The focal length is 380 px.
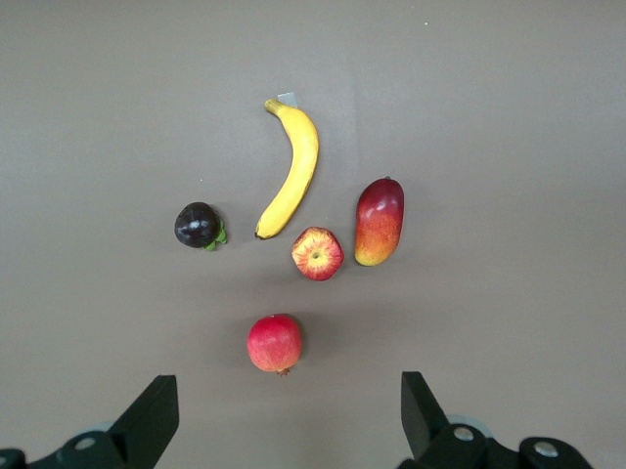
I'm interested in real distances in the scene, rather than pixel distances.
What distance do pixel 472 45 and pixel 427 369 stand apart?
0.47 metres

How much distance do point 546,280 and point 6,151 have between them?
0.81m

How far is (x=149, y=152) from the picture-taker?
1.755 feet

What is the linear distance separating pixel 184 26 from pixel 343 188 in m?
0.31

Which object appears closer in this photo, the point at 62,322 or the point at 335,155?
the point at 335,155

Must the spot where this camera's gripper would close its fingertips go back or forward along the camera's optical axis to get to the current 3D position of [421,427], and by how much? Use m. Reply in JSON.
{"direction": "back", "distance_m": 0.042}

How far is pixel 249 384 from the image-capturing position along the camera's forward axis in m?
0.59

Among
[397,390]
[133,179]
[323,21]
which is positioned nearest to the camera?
[323,21]

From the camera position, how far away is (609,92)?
519 millimetres

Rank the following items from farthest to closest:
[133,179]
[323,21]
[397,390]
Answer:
[397,390] > [133,179] > [323,21]

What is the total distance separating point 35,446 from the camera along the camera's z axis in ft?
1.99

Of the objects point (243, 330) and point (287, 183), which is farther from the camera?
point (243, 330)

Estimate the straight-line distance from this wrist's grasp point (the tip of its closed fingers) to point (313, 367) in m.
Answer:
0.44

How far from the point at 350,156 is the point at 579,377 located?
49.2 cm

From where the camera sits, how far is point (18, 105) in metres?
0.53

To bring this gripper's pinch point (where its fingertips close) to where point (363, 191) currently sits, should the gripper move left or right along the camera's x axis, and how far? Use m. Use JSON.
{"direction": "right", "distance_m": 0.078}

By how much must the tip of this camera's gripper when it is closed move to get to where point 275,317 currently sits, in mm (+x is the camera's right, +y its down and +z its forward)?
(-48, 51, 382)

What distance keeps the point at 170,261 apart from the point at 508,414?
574mm

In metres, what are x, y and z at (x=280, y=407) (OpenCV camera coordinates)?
(-0.056, 0.267, 0.594)

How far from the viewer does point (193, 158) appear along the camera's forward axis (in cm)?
53.6

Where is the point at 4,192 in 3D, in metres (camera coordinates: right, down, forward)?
(-0.451, -0.066, 0.544)

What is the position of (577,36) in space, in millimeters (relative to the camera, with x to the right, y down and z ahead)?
(354, -274, 509)

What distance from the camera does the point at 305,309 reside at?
569 mm

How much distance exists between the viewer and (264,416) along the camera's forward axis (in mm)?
597

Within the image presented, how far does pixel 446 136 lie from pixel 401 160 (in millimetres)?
71

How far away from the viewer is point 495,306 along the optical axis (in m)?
0.57
